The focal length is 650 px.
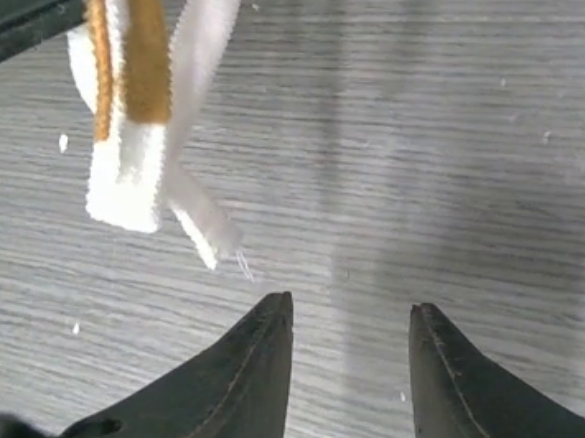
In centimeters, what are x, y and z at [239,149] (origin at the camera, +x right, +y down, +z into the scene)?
(-1.4, -2.0, 18.4)

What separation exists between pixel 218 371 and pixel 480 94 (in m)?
0.091

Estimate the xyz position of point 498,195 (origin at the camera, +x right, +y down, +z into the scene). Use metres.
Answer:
(0.049, -0.006, 0.150)

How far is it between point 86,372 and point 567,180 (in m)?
0.167

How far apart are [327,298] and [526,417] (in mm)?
101

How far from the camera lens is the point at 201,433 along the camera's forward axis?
0.074 meters

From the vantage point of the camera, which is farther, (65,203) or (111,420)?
(65,203)

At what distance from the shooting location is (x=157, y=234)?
20.2 centimetres

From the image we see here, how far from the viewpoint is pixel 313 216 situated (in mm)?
175

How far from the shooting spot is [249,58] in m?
0.179

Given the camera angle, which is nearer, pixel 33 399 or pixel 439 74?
pixel 439 74

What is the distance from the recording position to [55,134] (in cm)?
21.8

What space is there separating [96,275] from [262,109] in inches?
3.26

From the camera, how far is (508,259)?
15.1cm

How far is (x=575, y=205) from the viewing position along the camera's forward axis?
0.465ft

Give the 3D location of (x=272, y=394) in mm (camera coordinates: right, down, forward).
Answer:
(-4, 33, 120)

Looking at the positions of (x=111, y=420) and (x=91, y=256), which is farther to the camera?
(x=91, y=256)

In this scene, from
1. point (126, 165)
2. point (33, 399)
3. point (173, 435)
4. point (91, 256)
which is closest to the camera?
point (173, 435)

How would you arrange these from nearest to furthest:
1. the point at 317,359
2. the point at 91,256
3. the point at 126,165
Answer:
the point at 126,165
the point at 317,359
the point at 91,256

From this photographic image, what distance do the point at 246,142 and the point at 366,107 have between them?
37mm

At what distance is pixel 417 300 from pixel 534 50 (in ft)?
0.220

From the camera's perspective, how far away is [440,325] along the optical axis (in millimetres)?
121

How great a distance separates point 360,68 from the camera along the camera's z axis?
6.44 inches
